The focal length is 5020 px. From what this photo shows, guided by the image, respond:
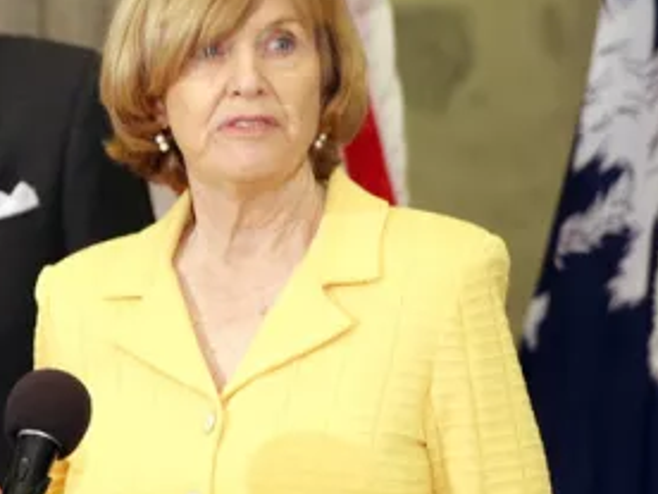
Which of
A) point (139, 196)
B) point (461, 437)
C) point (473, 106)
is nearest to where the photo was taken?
point (461, 437)

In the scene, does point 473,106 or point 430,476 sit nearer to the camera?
point 430,476

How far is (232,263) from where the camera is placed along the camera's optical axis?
171 inches

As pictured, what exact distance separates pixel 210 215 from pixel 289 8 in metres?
0.26

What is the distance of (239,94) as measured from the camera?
414 cm

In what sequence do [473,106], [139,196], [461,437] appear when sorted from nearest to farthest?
[461,437] < [139,196] < [473,106]

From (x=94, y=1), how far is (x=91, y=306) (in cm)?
372

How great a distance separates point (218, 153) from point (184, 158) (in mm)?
240

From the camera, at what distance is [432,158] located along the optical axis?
1566 cm

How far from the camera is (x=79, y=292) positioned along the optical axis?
4.36m

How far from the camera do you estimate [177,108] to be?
4235 mm

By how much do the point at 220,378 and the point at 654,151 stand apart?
3043 mm

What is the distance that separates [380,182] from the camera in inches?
287

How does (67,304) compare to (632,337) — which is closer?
(67,304)

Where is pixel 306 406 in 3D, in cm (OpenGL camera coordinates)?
(-2, -13, -404)

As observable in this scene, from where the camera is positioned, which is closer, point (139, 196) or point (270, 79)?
point (270, 79)

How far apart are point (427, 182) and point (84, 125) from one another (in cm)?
938

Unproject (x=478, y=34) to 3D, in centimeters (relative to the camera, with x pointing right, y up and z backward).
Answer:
(46, 66, -1561)

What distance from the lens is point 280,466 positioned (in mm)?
4035

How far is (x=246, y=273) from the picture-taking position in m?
4.33

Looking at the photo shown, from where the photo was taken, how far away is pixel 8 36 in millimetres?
6436

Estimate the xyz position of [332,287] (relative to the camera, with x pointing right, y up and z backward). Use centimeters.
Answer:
(0, -3, -413)

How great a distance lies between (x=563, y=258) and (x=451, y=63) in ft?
27.4
